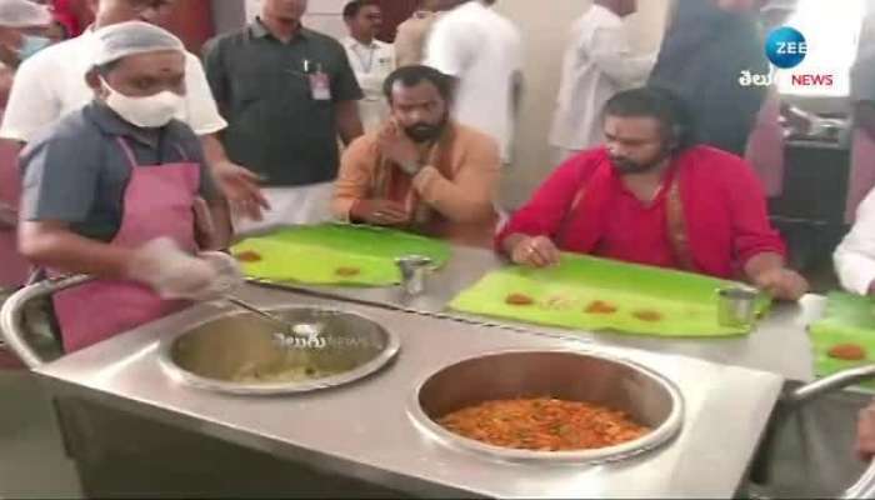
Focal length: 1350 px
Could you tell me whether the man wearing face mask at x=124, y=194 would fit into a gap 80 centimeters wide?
yes
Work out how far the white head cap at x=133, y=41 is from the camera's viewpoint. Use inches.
131.4
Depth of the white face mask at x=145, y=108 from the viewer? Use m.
3.325
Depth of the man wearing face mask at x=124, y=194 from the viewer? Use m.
3.310
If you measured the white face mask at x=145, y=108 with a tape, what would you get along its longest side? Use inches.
7.3
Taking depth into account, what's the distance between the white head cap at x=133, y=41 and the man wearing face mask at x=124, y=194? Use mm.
379
